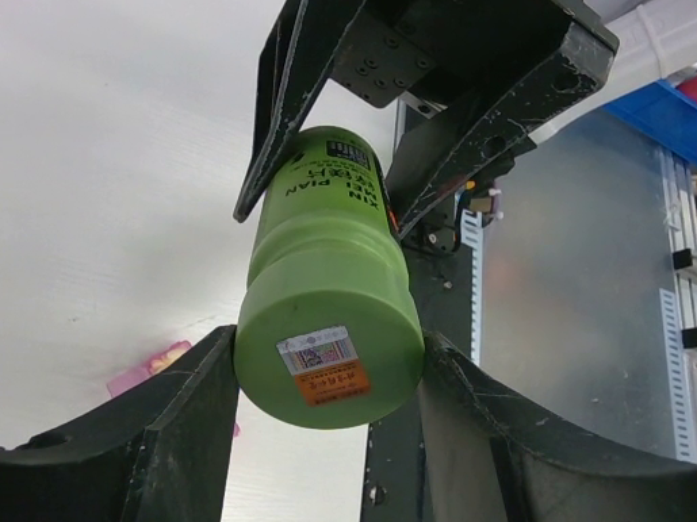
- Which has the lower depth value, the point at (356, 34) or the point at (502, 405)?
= point at (502, 405)
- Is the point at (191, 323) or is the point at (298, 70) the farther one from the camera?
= point at (191, 323)
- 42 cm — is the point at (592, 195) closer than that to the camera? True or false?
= False
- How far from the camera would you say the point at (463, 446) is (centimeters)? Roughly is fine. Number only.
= 10
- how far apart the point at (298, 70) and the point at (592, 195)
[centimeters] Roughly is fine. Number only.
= 69
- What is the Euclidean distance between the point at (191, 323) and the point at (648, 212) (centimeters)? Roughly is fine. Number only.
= 73
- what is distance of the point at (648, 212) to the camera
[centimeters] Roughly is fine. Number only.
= 83
